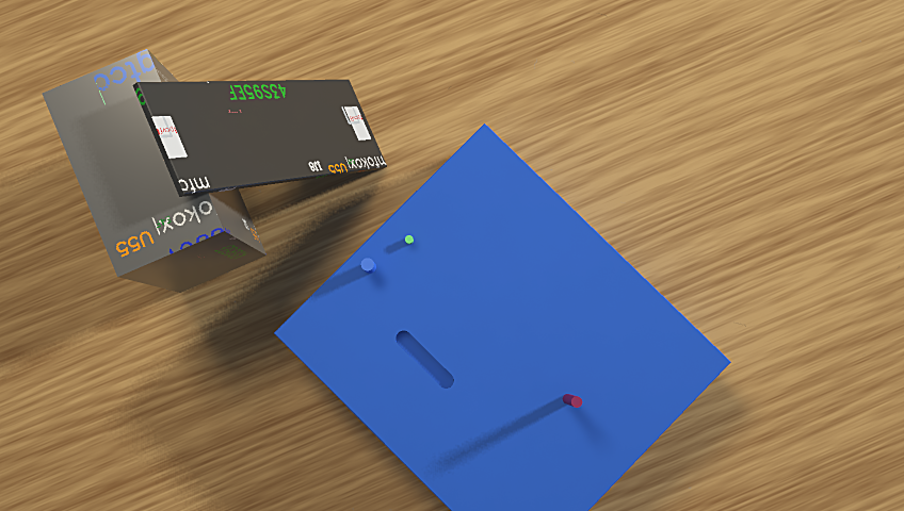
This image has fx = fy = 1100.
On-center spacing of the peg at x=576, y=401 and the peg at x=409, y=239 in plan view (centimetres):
12
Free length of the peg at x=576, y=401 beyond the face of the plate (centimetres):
4
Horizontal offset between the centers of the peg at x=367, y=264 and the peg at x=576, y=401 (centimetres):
13
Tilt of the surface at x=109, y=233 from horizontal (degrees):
0
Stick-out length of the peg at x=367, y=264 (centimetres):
2
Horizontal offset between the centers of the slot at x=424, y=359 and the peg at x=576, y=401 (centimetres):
8
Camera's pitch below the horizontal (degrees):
85
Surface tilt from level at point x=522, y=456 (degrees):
0
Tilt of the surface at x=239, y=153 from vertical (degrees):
34
